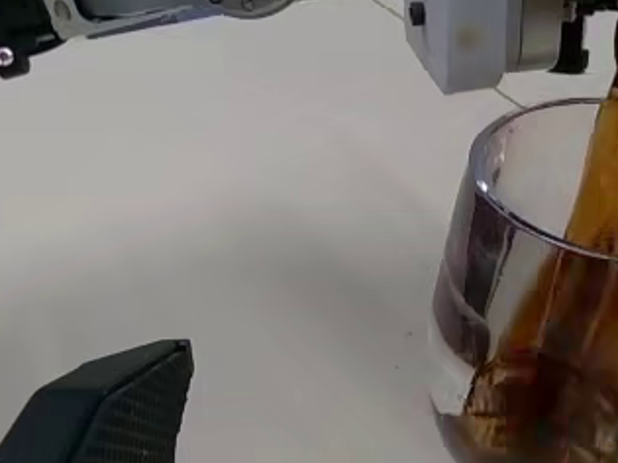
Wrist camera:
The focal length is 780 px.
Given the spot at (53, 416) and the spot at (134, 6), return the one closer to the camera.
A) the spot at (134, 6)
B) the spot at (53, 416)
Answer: B
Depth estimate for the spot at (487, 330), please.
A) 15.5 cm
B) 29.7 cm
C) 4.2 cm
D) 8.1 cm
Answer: A
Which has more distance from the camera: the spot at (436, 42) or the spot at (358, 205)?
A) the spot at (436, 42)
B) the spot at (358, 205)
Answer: B
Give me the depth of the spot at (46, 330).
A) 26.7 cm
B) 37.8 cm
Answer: B
